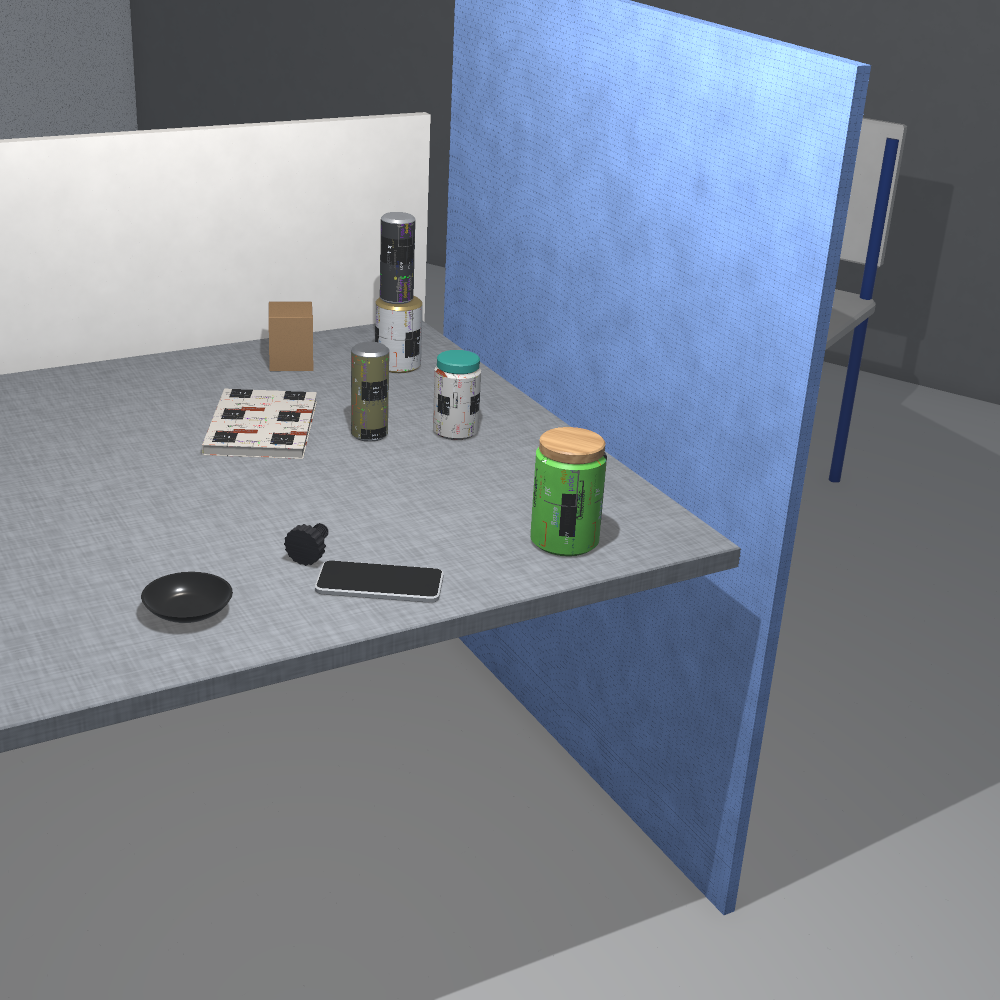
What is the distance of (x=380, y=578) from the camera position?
1.70m

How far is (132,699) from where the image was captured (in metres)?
1.48

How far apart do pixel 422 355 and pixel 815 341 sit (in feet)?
2.68

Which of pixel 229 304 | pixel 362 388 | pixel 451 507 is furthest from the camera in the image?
pixel 229 304

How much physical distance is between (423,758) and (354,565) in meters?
0.79

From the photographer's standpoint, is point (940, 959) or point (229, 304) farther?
point (229, 304)

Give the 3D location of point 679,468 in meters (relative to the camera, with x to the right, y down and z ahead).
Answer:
(0.250, -0.044, 2.021)

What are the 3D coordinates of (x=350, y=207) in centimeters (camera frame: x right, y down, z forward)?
(-24.5, -48.0, 237.8)

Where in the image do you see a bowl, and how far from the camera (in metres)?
[187, 596], 1.647 metres

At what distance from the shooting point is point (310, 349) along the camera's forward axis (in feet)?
7.44

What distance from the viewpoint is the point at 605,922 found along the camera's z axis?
2.10 metres

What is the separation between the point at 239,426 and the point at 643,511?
0.58 metres

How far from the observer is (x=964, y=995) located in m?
2.01

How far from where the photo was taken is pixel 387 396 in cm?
204.3

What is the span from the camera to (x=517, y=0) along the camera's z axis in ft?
7.13

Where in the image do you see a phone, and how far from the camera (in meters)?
(379,581), 1.691 meters

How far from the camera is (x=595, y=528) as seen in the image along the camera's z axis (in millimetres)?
1781

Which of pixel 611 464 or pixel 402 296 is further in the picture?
pixel 402 296

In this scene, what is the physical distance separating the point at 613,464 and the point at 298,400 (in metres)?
0.48
